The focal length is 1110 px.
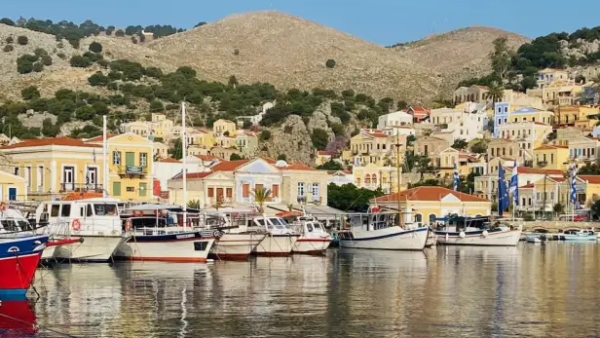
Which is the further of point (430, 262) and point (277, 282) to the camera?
point (430, 262)

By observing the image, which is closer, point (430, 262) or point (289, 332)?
point (289, 332)

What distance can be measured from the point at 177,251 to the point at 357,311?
25137 millimetres

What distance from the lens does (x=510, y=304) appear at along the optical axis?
3342 centimetres

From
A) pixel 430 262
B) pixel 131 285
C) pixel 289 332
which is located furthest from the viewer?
pixel 430 262

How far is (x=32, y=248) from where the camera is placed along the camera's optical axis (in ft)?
108

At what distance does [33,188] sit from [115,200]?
14.2 meters

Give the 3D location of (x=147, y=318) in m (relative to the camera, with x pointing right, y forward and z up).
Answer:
(-3.93, 28.68, -3.87)

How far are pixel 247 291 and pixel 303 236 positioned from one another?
27828 millimetres

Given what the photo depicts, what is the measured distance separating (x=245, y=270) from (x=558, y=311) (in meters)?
21.6

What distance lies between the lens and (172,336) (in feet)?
81.6

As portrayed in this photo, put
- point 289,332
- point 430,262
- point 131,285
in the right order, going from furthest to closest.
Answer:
1. point 430,262
2. point 131,285
3. point 289,332

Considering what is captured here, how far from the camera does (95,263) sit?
2108 inches

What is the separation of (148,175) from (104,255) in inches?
877

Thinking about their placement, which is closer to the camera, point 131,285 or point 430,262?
point 131,285

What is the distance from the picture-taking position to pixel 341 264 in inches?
2203

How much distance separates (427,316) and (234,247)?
99.4 feet

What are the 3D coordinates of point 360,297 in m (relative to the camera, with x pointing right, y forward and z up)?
(1.95, 35.22, -4.13)

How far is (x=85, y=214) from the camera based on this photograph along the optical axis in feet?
176

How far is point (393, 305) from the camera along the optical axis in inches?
1289

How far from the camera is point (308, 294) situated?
120ft

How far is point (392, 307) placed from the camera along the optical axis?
1263 inches

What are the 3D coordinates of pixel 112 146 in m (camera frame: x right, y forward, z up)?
(-12.15, 72.91, 1.40)
